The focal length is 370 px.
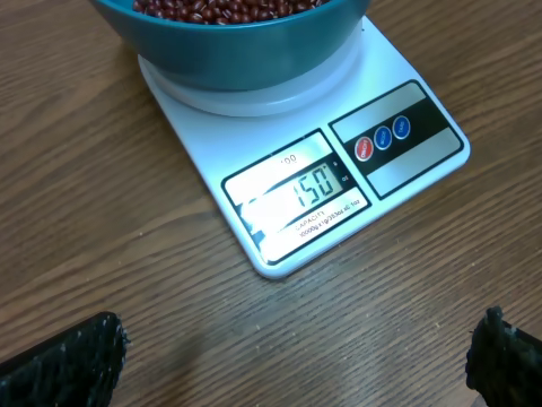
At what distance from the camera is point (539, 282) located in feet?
0.649

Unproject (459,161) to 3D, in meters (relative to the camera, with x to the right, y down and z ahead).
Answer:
(0.114, -0.026, 0.213)

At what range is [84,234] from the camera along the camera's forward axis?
0.224m

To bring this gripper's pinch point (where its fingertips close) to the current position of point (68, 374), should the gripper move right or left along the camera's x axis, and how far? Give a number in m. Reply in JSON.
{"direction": "left", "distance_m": 0.049}

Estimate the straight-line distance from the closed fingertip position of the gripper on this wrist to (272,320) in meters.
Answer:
0.108

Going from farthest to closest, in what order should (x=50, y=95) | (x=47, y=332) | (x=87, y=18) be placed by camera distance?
(x=87, y=18) > (x=50, y=95) > (x=47, y=332)

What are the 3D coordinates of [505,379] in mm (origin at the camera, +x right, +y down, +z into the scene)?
(53, 40, 77)

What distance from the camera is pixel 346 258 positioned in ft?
0.687

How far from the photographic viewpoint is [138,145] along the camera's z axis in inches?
9.62

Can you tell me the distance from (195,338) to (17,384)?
5.49 inches

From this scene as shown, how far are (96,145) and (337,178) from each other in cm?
15.6

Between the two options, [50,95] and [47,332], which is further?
[50,95]

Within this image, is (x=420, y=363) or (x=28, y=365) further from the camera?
(x=420, y=363)

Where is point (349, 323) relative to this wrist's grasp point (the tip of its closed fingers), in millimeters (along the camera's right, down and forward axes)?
(35, 31, 101)

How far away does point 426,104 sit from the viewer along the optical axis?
0.222 metres

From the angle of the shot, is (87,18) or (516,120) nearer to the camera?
(516,120)

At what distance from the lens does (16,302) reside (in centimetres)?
21.1

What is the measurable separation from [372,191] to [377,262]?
41 millimetres

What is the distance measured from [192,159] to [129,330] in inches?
3.89

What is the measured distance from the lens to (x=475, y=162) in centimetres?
22.8

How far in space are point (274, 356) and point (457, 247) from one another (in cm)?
12.2

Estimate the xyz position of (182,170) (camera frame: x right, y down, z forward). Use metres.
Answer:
(-0.055, -0.021, 0.236)

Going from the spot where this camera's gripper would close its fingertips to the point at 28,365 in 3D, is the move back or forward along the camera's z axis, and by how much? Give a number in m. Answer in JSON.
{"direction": "back", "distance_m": 0.027}

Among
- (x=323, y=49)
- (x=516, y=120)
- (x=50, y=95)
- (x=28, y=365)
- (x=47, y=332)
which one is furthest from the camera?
(x=50, y=95)

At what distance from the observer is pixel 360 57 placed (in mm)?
233

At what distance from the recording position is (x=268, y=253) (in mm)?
196

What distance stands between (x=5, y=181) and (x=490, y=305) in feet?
0.978
